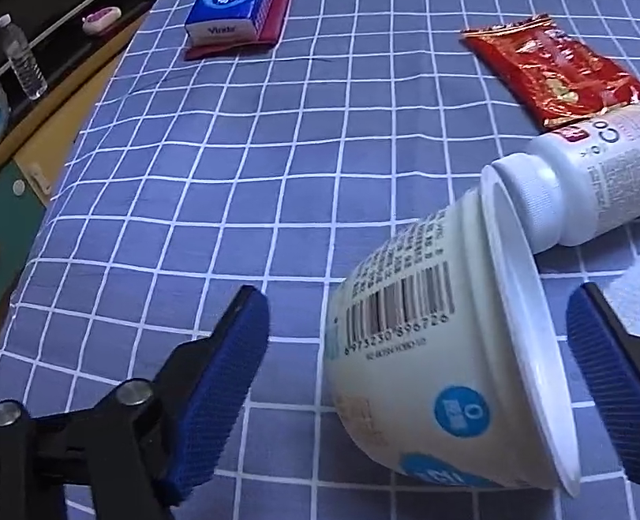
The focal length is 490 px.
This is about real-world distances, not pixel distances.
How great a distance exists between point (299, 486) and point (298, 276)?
0.084m

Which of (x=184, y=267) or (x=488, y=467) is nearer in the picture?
(x=488, y=467)

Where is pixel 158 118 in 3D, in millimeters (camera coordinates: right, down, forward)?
(-101, -81, 277)

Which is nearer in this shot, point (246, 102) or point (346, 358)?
point (346, 358)

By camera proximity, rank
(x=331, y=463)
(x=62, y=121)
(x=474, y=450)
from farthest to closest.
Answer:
(x=62, y=121) → (x=331, y=463) → (x=474, y=450)

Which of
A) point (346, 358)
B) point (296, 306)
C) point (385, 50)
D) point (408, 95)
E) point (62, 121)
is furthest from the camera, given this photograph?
point (62, 121)

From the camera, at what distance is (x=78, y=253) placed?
223 mm

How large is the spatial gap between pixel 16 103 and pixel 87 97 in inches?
8.19

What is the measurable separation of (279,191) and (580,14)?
0.256m

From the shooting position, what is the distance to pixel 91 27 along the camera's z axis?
1163 mm

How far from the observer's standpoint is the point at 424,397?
0.319 ft

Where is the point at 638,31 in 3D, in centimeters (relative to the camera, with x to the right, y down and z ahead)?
(22.4, -15.7, 26.3)

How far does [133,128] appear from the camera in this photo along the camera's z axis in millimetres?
277

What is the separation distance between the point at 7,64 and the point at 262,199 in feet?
4.068

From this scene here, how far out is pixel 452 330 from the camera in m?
0.094

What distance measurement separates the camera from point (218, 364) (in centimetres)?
9.3

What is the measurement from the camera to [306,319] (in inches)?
7.34

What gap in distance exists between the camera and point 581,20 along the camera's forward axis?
0.915 feet

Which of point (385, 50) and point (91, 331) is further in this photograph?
point (385, 50)

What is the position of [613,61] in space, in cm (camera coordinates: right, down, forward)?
(17.6, -11.6, 23.7)

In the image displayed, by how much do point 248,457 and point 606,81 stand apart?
262 millimetres

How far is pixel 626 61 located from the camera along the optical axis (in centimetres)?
24.5

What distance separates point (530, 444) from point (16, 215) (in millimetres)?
1265
